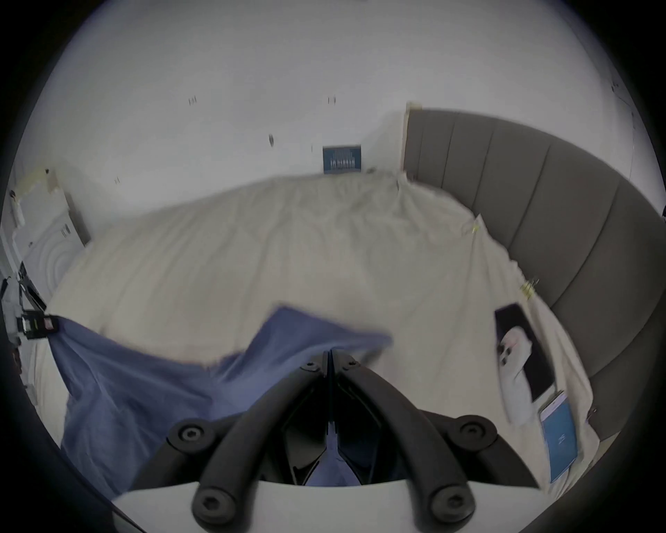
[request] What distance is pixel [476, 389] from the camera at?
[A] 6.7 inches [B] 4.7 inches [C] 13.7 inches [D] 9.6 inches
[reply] A
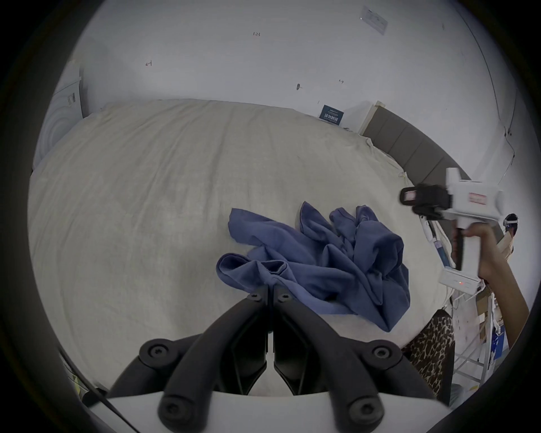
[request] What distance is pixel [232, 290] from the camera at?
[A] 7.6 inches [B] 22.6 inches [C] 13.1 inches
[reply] A
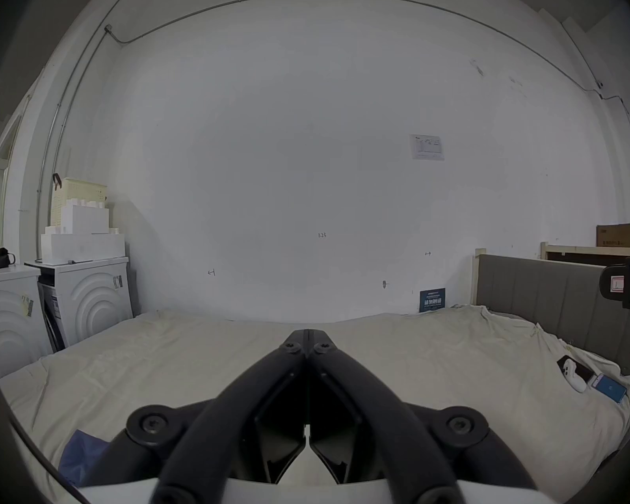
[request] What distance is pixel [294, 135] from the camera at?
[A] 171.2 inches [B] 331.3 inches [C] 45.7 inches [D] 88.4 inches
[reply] C
